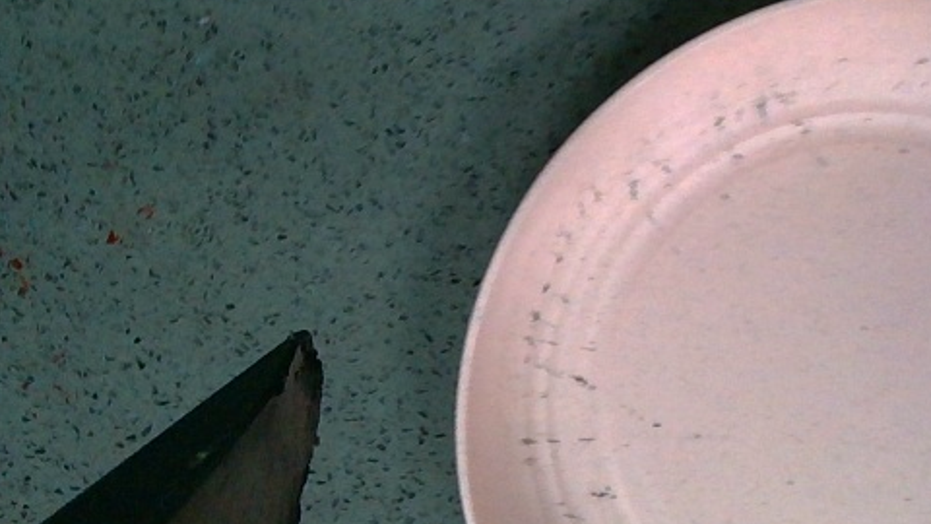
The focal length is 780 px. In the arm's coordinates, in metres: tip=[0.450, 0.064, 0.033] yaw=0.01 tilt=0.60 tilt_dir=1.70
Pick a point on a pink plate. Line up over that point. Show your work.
Pink plate: pixel (842, 344)
Spot straight below the gripper: (626, 304)
Gap right in the image ≈ 0.062 m
Gap up in the image ≈ -0.010 m
Image right, in the arm's axes = (cos(yaw), sin(yaw)) = (cos(0.01), sin(0.01)) = (1.000, 0.010)
Image up, in the arm's axes = (-sin(yaw), cos(yaw)) = (-0.010, 1.000)
Move = gap right * image right + gap up * image up = 0.062 * (1.000, 0.010) + (-0.010) * (-0.010, 1.000) = (0.062, -0.009) m
New position = tip + move = (0.450, 0.064) + (0.062, -0.009) = (0.512, 0.055) m
Distance to move = sqrt(0.062^2 + (-0.009)^2) = 0.063 m
Lined up before the move (within 0.02 m)? 0.063 >= 0.02, so no
